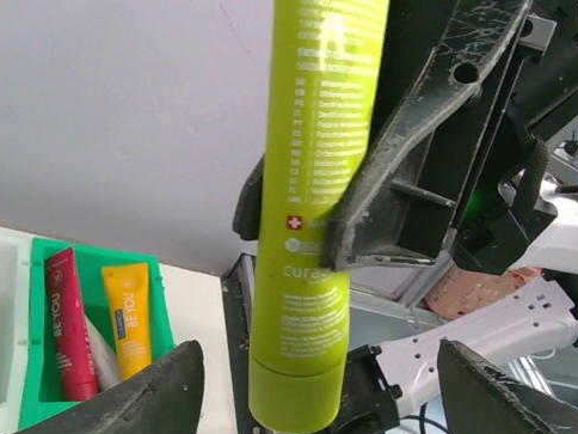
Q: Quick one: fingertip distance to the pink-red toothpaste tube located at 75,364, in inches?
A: 15.1 inches
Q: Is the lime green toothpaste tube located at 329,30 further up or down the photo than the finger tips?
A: up
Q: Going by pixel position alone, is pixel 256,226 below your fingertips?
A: no
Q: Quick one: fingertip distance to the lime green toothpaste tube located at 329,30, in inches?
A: 3.3 inches
